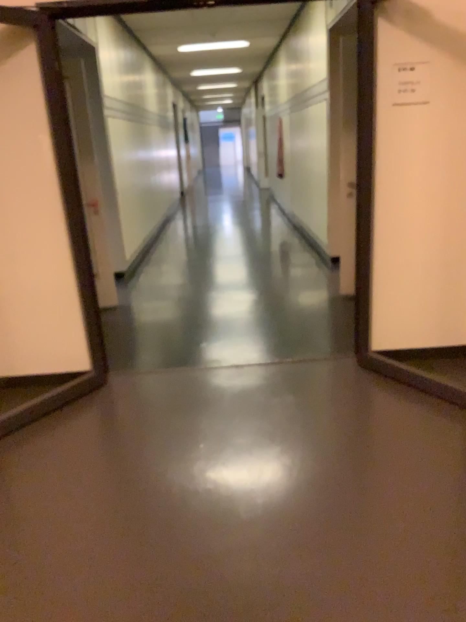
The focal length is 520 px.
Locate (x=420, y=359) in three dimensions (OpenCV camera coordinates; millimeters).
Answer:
(1189, 350, 3312)

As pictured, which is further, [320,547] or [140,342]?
[140,342]

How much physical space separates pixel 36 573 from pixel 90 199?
341 cm

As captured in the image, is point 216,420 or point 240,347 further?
point 240,347

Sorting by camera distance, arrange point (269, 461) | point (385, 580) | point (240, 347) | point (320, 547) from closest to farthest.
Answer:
point (385, 580) < point (320, 547) < point (269, 461) < point (240, 347)

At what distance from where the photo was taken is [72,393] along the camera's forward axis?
3201mm

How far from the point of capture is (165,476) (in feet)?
7.91

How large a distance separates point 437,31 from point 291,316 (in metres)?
2.27

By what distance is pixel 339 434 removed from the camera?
2.64 meters

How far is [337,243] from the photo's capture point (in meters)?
4.67

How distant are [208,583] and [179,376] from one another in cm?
171

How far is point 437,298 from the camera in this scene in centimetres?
330

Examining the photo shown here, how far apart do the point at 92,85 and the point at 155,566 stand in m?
4.00

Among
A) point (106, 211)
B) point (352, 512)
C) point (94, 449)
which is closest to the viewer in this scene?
point (352, 512)

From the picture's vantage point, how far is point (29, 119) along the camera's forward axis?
2939mm

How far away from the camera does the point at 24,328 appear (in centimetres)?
331

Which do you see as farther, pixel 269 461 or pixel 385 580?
pixel 269 461

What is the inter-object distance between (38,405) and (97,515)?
103 cm

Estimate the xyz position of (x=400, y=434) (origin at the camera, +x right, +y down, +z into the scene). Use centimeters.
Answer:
(84, 65, 260)

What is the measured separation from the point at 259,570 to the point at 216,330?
2.43 meters

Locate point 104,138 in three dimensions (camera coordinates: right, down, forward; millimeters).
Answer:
(-1202, -1559, 4934)

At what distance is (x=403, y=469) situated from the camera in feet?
7.69

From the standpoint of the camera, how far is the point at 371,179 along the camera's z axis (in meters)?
3.07
